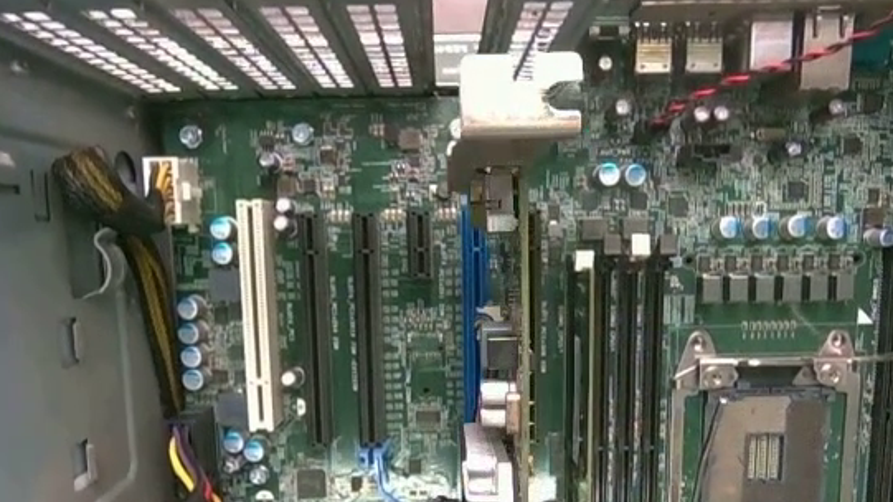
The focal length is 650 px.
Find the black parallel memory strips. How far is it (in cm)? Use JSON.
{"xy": [623, 367], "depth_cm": 25.4}
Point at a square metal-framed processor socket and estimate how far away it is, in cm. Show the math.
Location: (763, 451)
Opposite edges: (670, 453), (855, 458)
Span in the image = sqrt((855 - 670)**2 + (458 - 453)**2) = 185 px
Actual span ~ 7.7 cm
Distance from the camera = focal length * actual span / span in the image = 650 * 7.7 / 185 = 27.1 cm
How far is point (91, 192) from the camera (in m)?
0.178
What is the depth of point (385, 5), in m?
0.150
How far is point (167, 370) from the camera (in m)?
0.246
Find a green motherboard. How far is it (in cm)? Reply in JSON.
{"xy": [342, 169], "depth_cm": 24.6}
